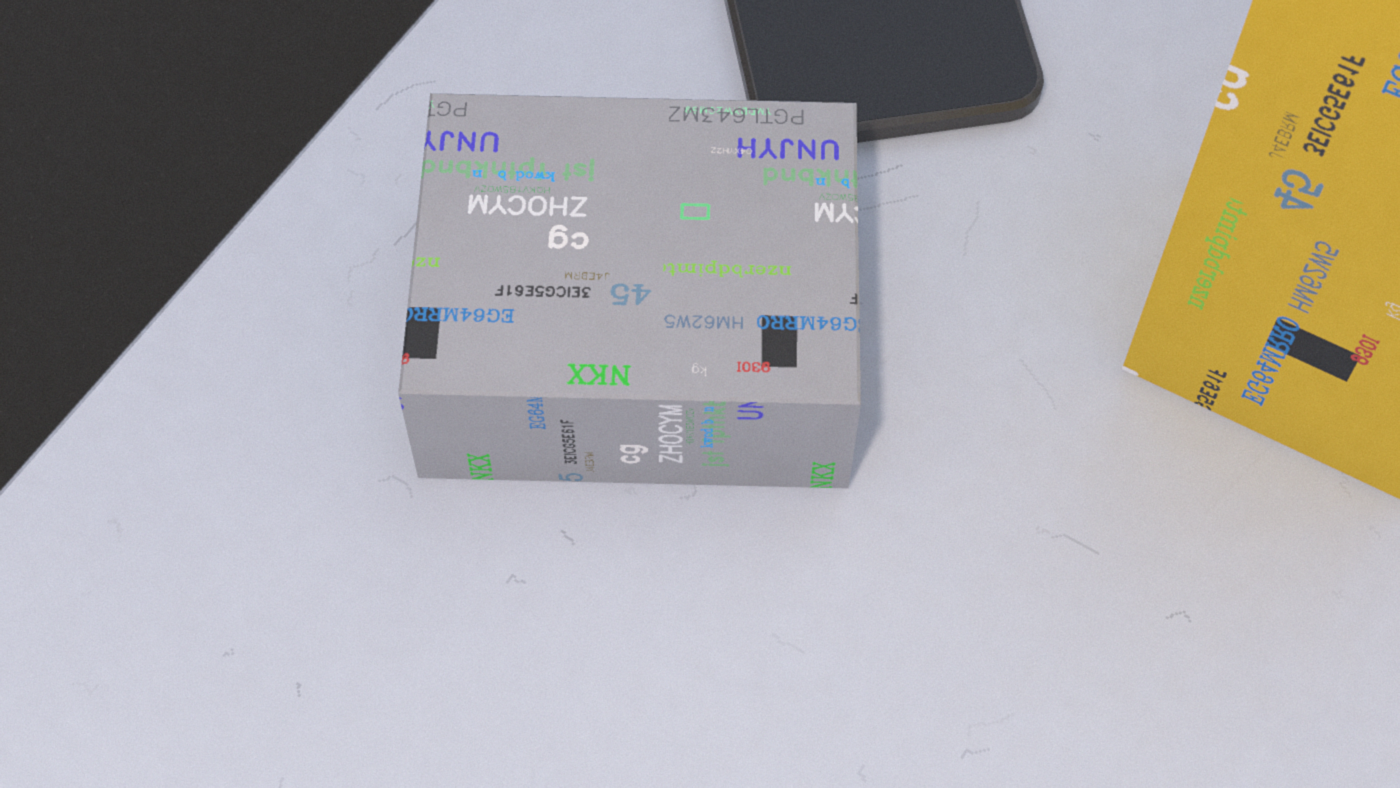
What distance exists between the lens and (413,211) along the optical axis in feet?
1.803

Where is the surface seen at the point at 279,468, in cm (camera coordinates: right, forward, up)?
(-10.0, 51.3, -1.8)

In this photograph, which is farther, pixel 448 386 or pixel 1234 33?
pixel 1234 33

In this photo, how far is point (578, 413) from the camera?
482 millimetres

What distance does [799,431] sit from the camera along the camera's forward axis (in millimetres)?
487

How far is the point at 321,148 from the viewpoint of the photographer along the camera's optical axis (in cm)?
55.9

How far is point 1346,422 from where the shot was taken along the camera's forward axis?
0.497m

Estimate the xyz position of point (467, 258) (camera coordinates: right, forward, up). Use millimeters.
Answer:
(-53, 492, 31)

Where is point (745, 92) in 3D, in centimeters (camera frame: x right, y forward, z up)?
(1.2, 56.6, 7.9)

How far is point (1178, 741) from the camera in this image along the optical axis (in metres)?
0.481

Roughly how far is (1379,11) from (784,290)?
0.150 m

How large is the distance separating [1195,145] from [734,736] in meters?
0.203

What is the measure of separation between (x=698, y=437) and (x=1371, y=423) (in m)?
0.154

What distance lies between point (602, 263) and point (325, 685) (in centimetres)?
11.4

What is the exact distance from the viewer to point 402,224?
548mm

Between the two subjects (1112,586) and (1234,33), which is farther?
(1234,33)

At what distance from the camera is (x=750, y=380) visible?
1.565ft

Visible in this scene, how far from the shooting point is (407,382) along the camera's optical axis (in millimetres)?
476

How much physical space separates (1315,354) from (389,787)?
0.747ft

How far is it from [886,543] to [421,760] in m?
0.118
